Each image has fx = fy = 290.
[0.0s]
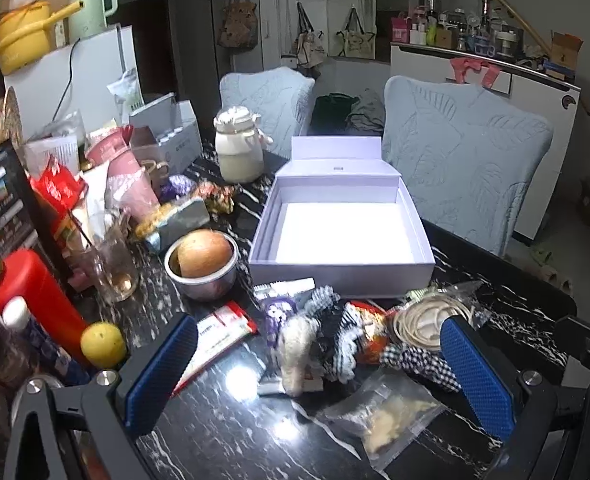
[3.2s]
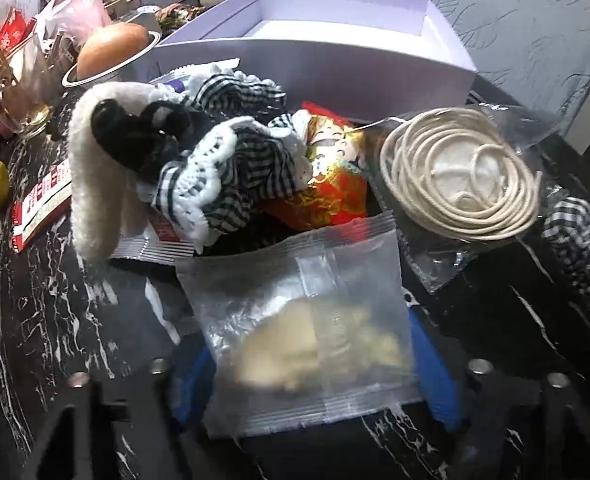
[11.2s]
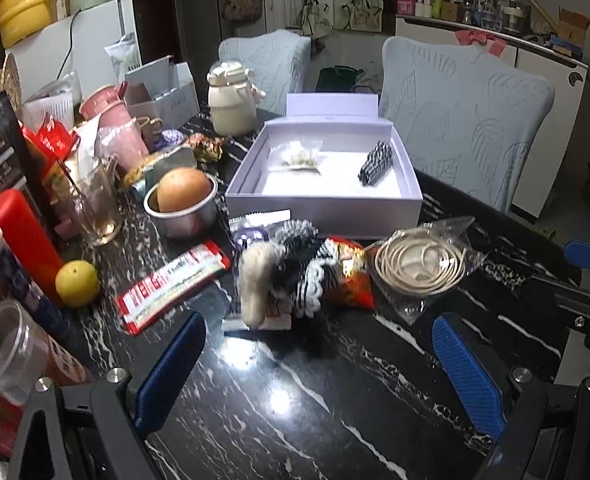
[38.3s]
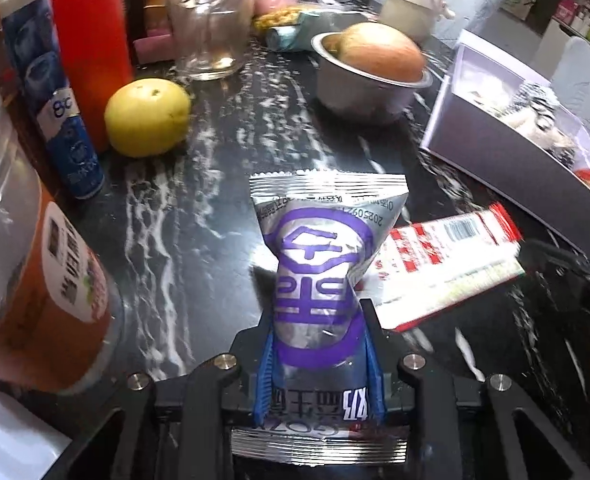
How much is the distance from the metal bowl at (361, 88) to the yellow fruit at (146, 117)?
Close to 142 millimeters.

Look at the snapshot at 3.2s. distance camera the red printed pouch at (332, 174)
It's about 120 millimeters away.

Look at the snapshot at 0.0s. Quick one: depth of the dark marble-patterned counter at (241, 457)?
215 millimeters, roughly.

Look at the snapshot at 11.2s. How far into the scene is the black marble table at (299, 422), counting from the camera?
Somewhere near 195 millimeters.

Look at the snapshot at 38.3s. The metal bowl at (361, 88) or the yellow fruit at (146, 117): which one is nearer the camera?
The yellow fruit, by the look of it.

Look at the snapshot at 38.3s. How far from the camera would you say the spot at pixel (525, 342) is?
The camera is 136 millimeters from the spot at pixel (525, 342).

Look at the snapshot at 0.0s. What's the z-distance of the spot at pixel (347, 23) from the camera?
Roughly 2008 millimeters from the viewpoint.

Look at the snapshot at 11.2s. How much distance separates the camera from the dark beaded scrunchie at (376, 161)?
418 millimeters.

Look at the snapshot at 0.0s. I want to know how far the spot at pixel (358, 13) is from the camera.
That's 1985 millimeters.

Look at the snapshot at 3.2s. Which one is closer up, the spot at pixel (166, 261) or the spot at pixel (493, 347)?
the spot at pixel (493, 347)

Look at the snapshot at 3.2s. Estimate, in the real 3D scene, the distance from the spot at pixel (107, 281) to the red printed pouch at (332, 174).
They're about 136 millimeters apart.

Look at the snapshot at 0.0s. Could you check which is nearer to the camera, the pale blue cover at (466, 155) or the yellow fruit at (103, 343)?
The yellow fruit, it seems.

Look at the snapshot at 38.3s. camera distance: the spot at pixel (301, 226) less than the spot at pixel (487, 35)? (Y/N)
Y

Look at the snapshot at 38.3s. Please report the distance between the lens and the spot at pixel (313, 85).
About 251 millimeters from the camera.

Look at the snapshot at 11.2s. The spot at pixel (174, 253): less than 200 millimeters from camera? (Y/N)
N

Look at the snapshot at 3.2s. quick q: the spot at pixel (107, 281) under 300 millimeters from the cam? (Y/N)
Y

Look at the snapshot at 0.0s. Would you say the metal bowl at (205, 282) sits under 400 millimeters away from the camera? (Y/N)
Y

